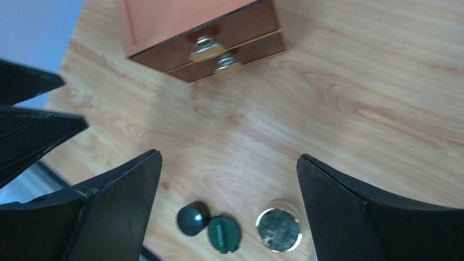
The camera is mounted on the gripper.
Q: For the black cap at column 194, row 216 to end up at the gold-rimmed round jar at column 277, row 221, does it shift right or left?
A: right
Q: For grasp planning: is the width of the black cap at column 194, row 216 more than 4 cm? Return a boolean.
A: true
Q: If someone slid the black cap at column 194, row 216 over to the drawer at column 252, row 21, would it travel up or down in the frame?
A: up
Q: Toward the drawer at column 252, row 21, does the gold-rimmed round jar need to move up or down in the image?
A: up
